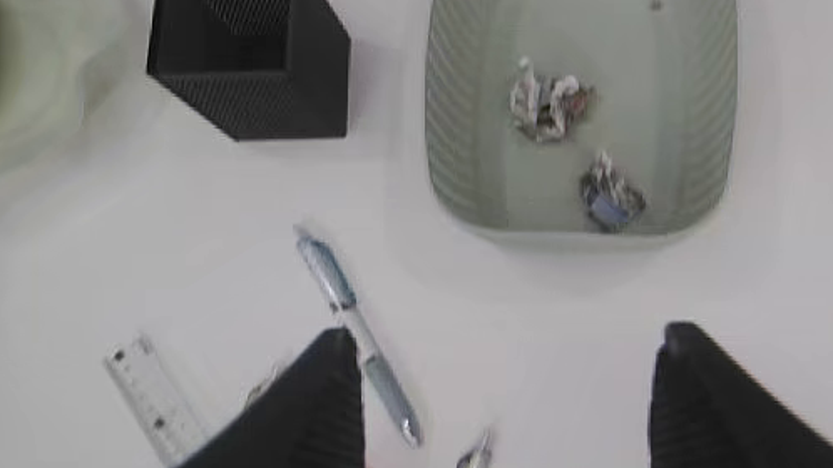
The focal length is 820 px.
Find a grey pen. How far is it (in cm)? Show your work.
Position in the image: (318, 258)
Edges: (305, 231), (418, 445)
Apparent size = √((418 - 305)² + (445 - 231)²) = 242 px
Physical size ≈ 14.2 cm
Distance from the camera = focal length × physical size / apparent size = 820 × 14.2 / 242 = 48.1 cm
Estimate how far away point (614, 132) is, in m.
0.495
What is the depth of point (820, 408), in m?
0.442
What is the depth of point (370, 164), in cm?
50.6
